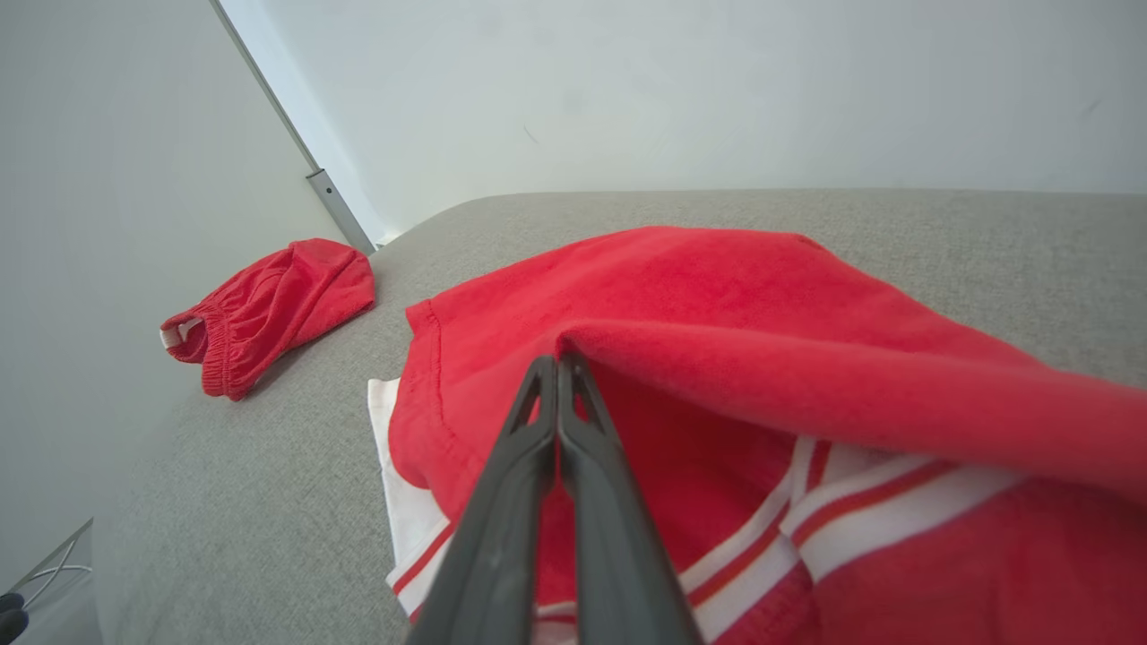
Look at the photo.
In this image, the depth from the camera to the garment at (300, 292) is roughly 33 cm.
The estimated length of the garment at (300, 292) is 14 cm.
